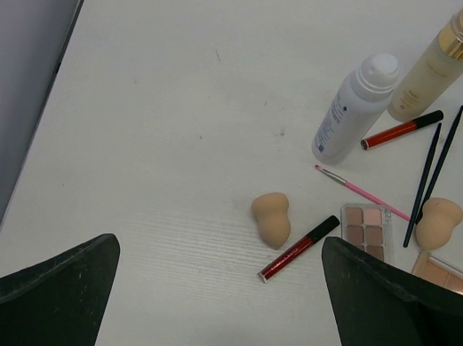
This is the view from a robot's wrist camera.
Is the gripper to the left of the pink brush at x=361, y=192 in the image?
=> Yes.
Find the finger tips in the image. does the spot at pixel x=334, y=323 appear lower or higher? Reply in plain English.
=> The spot at pixel x=334, y=323 is lower in the image.
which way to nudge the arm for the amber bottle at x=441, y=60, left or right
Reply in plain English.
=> For alignment with the amber bottle at x=441, y=60, the direction of travel is right.
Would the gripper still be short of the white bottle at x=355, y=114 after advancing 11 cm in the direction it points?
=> Yes.
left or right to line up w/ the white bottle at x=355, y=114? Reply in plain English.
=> The white bottle at x=355, y=114 lies to the gripper's right.
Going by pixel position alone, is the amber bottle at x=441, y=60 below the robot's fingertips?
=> No.
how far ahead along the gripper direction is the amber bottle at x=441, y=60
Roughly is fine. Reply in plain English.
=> The axial distance from the jaws to the amber bottle at x=441, y=60 is 22 cm.
